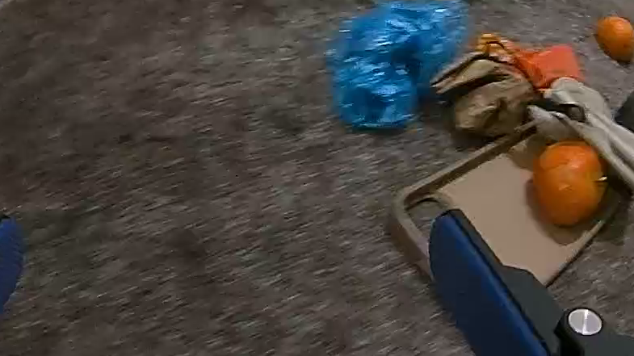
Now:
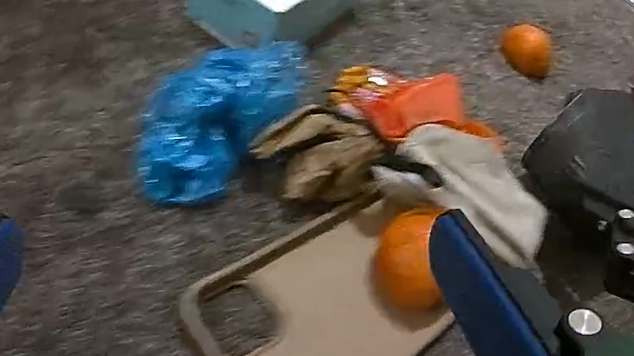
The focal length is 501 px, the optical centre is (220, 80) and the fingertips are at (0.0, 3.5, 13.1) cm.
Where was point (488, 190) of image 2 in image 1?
[617, 131]
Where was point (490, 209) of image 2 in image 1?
[622, 144]
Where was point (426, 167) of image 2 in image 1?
[573, 107]
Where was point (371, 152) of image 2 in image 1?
[527, 94]
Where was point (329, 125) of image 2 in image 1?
[495, 68]
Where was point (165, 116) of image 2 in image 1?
[356, 52]
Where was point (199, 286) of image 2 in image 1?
[403, 194]
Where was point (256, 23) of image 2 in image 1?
out of view
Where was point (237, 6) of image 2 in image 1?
out of view
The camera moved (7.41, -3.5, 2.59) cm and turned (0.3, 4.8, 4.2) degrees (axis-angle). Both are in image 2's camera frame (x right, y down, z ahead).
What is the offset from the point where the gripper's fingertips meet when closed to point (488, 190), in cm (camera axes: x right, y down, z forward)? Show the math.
Same point in image 1: (617, 131)
Lens distortion: too large to triangulate
Depth ≈ 18.9 cm
Right of the camera ≈ 11.5 cm
Down from the camera ≈ 4.8 cm
Offset = (right, down, depth) - fingertips = (11.5, 4.8, 18.9) - (0.0, 3.5, 13.1) = (11.5, 1.3, 5.8) cm
Between the fingers? no
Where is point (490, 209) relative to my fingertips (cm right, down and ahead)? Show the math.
Same point in image 1: (622, 144)
Lens distortion: too large to triangulate
Depth ≈ 18.3 cm
Right of the camera ≈ 11.3 cm
Down from the camera ≈ 5.4 cm
Offset = (right, down, depth) - fingertips = (11.3, 5.4, 18.3) - (0.0, 3.5, 13.1) = (11.3, 1.9, 5.2) cm
Between the fingers? no
